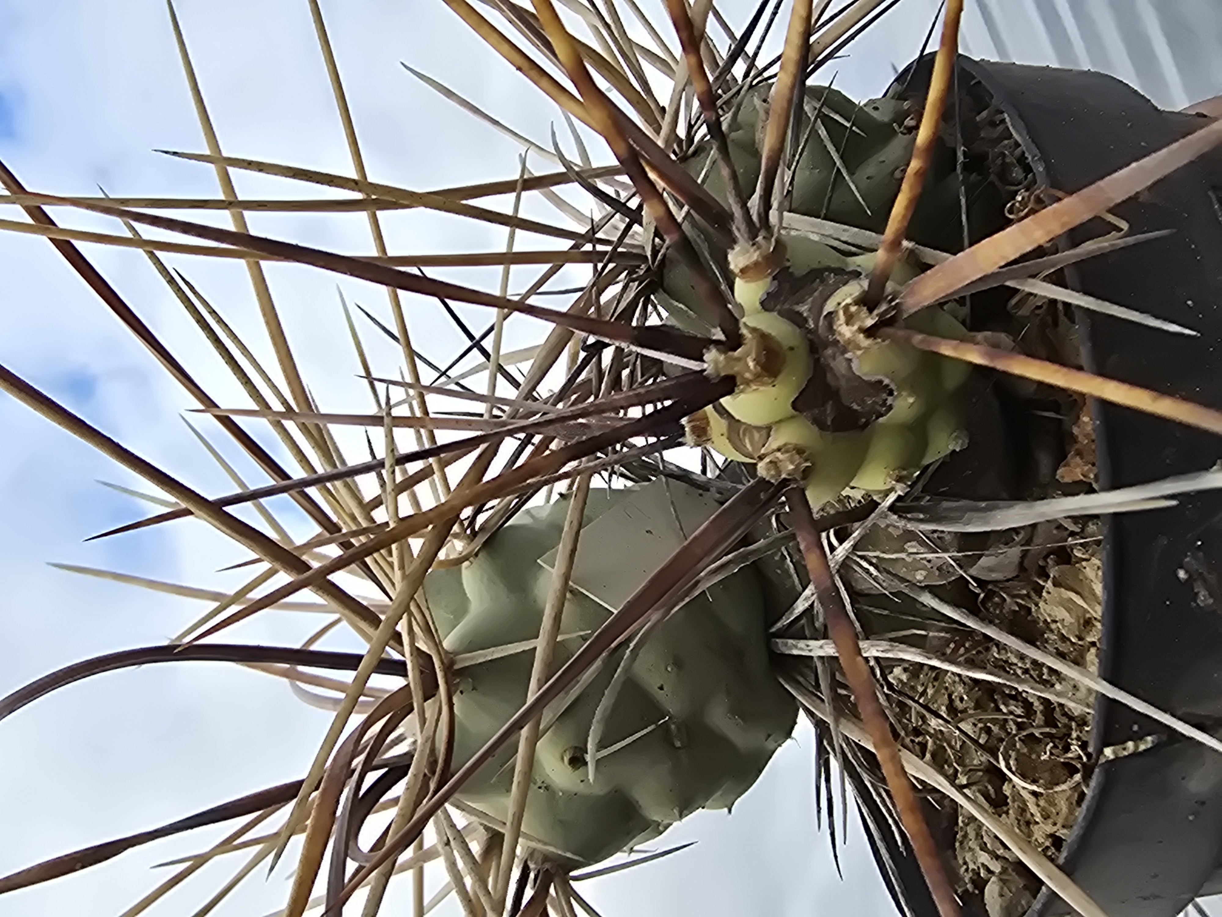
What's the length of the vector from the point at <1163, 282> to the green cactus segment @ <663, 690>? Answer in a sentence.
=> That's roughly 5.7 centimeters.
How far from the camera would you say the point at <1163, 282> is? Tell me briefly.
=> Looks like 14.4 centimeters.
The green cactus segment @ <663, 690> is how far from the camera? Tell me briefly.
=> Looks like 16.3 centimeters.
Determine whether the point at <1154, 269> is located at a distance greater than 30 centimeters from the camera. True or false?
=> False.
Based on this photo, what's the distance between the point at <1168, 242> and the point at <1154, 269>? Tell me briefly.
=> approx 0.3 centimeters
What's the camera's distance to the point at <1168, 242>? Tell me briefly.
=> About 14.6 centimeters.
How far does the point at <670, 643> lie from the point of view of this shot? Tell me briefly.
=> About 16.4 centimeters.
